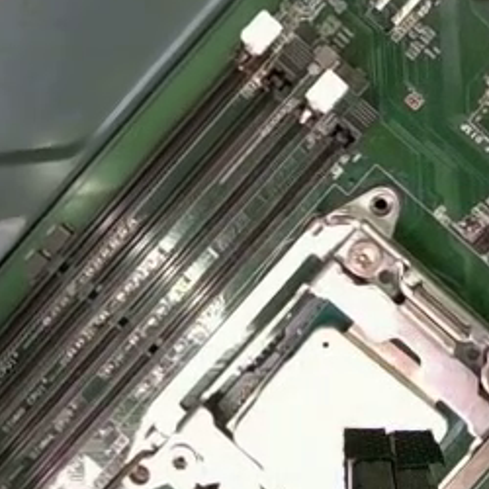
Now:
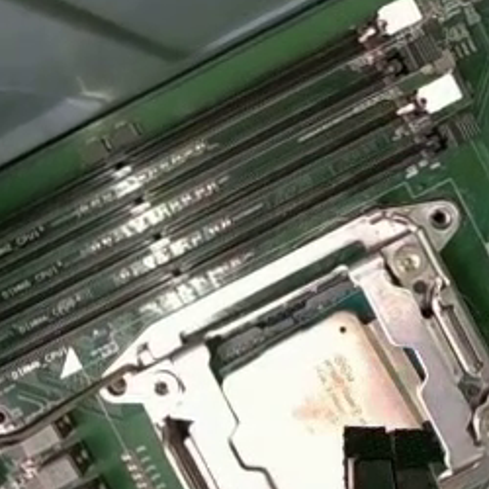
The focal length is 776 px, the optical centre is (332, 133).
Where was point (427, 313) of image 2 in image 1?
[399, 299]
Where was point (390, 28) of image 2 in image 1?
[257, 48]
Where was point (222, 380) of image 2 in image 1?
[232, 434]
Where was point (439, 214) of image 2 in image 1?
[378, 201]
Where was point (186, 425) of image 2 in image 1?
[215, 488]
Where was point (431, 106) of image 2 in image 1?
[323, 106]
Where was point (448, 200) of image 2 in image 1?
[382, 185]
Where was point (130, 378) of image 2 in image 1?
[148, 463]
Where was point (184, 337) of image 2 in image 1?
[185, 405]
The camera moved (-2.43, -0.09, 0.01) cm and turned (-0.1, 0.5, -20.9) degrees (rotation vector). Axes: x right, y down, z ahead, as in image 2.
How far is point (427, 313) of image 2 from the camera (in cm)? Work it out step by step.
Same point in image 1: (399, 299)
Lens distortion: small
With the camera's turn undone = (399, 299) rotated by (0.1, -0.5, 20.9) degrees = (329, 309)
Shift in x = 329 − 427 = -98 px
Pixels from centre = 329 − 332 = -3 px
Depth = (focal length × move right − pixels from centre × move ahead) ÷ shift = (776 × (-2.43) − (-3) × 0.01) ÷ (-98) = (-1885.68 − (-0.03)) ÷ (-98) = -1885.65 ÷ (-98) = 19.2 cm
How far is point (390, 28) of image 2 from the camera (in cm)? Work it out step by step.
Same point in image 1: (257, 48)
Lens distortion: small
With the camera's turn undone = (257, 48) rotated by (0.1, -0.5, 20.9) degrees = (286, 24)
Shift in x = 286 − 390 = -104 px
Pixels from centre = 286 − 332 = -46 px
Depth = (focal length × move right − pixels from centre × move ahead) ÷ shift = (776 × (-2.43) − (-46) × 0.01) ÷ (-104) = (-1885.68 − (-0.46)) ÷ (-104) = -1885.22 ÷ (-104) = 18.1 cm
